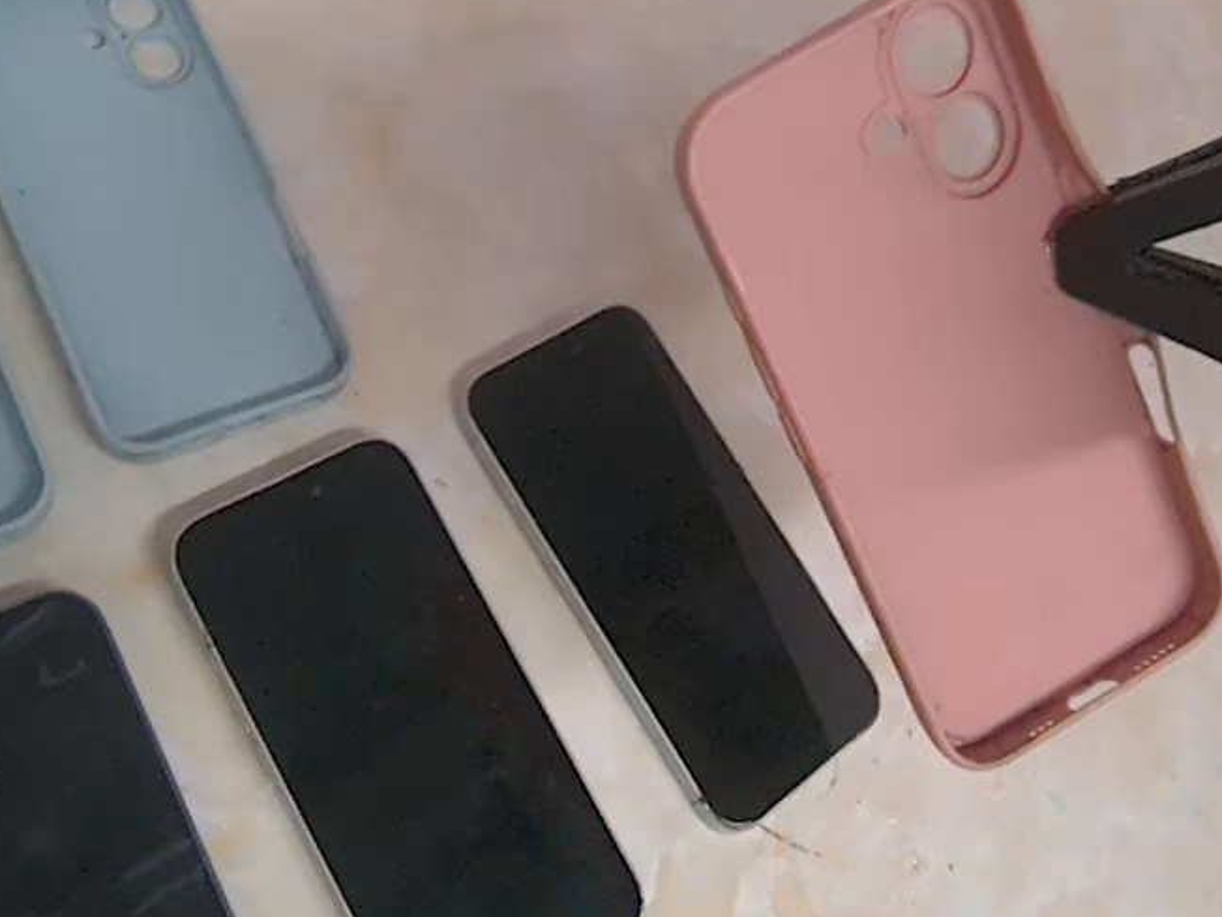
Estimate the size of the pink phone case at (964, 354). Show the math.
Real span ≈ 14.7 cm
Opposite edges: (823, 32), (1111, 688)
Span in the image = sqrt((1111 - 823)^2 + (688 - 32)^2) = 716 px
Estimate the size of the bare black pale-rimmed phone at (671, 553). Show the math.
Real span ≈ 14.5 cm
Opposite edges: (542, 342), (809, 777)
Span in the image = sqrt((809 - 542)^2 + (777 - 342)^2) = 510 px
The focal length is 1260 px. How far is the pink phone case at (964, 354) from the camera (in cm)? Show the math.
Distance = focal length * real span / span in the image = 1260 * 14.7 / 716 = 25.9 cm
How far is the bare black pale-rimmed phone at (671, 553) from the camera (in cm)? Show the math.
Distance = focal length * real span / span in the image = 1260 * 14.5 / 510 = 35.8 cm
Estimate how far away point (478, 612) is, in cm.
34.8
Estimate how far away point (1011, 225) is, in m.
0.258
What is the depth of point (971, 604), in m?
0.273
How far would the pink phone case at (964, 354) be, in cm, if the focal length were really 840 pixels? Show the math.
Distance = focal length * real span / span in the image = 840 * 14.7 / 716 = 17.2 cm
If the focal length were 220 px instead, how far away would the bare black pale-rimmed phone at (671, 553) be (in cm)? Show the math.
Distance = focal length * real span / span in the image = 220 * 14.5 / 510 = 6.3 cm
